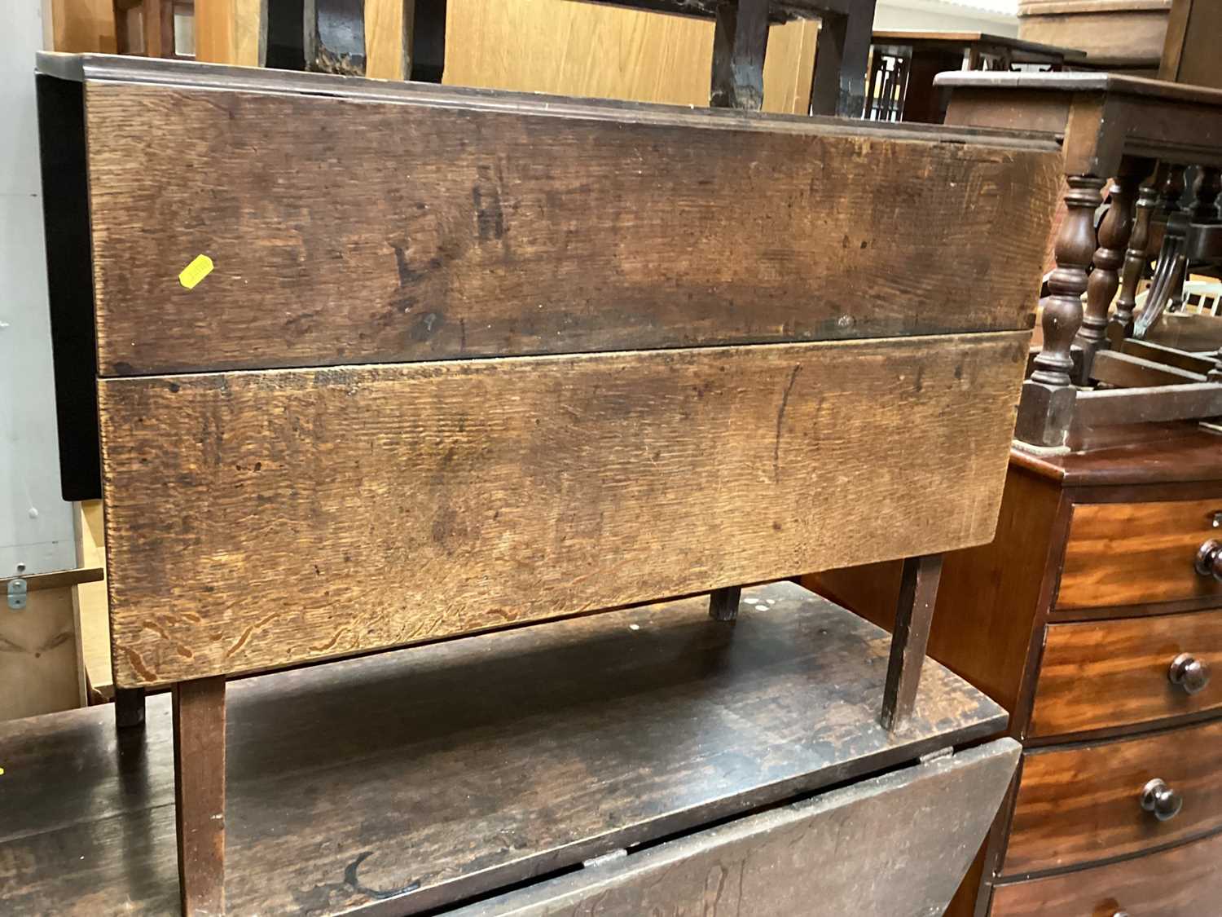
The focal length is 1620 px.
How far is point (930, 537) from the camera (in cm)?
184.6
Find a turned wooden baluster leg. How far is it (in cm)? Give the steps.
Location: (1061, 322)
Edges: (1039, 444), (1085, 175)
Span in pixels = sqrt((1085 - 1039)^2 + (444 - 175)^2) = 273 px
Physical span: about 36.0 cm
Distance = focal length * physical span / span in pixels = 1620 * 36.0 / 273 = 213.6 cm
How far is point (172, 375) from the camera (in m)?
1.42
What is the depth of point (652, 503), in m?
1.65
